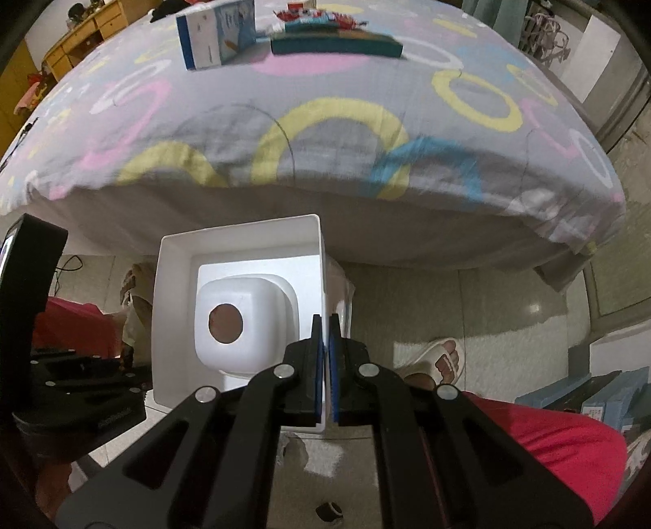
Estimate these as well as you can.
what depth is point (x=243, y=241) at
In m, please. Digits only.
Answer: 0.144
What's the distance to point (x=346, y=411) from the camera position? In m, please. Digits only.
Answer: 0.064
Depth reading at point (x=304, y=278)? In m, please. Digits only.
Answer: 0.143
If you measured from the camera, would point (x=187, y=287) or point (x=285, y=341) be closer?
Answer: point (x=285, y=341)
Work out how far point (x=112, y=277) is from the camera's viewpoint. In m, please. Digits only.
Answer: 0.533
i need the depth for point (x=481, y=224)
In m, please. Digits only.
Answer: 0.217
